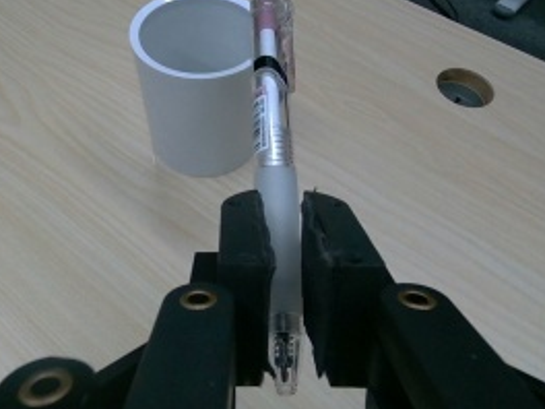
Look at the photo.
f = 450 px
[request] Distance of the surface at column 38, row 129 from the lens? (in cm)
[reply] 33.4 centimeters
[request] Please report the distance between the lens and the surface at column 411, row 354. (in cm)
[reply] 6.2 centimeters
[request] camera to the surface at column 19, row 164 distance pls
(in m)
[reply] 0.315 meters
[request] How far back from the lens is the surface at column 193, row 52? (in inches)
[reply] 12.7 inches
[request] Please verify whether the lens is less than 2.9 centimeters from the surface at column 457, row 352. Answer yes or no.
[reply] No
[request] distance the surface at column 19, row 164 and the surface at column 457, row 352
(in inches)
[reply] 13.1 inches
